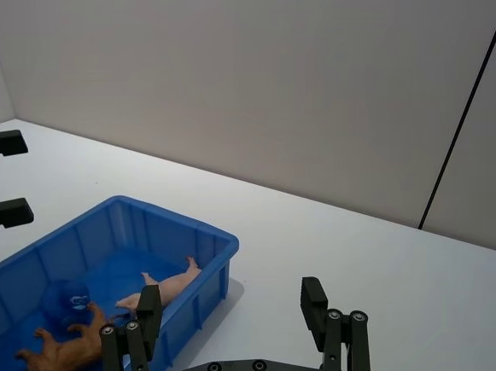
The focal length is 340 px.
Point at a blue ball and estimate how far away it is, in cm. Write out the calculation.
Pixel: (66, 298)
Endpoints: (64, 281), (66, 326)
Size in the image = √((66 − 64)² + (326 − 281)²) = 45 px
True size ≈ 4.3 cm
Depth = focal length × true size / size in the image = 340 × 4.3 / 45 = 32.5 cm
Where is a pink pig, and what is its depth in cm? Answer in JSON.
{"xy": [172, 286], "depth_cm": 34.4}
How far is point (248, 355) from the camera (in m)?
0.316
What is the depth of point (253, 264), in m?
0.419
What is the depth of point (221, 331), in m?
0.336
